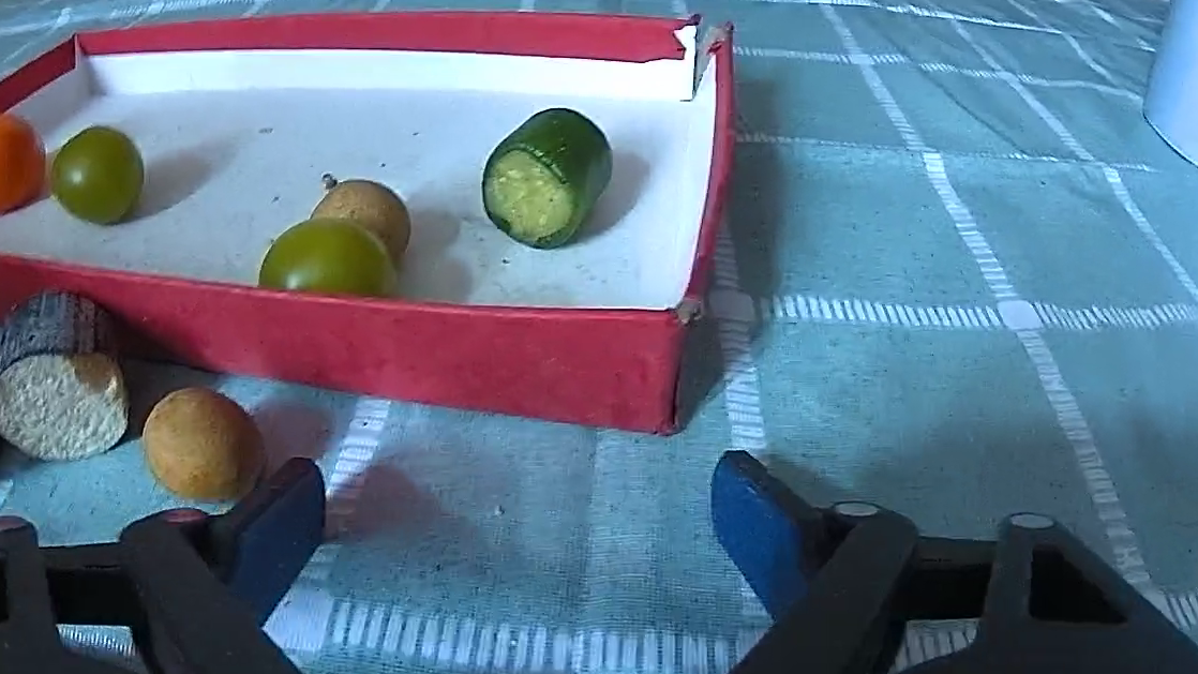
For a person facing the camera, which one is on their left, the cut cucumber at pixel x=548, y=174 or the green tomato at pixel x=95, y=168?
The cut cucumber
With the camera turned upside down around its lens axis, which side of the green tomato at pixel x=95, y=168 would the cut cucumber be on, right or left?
Left
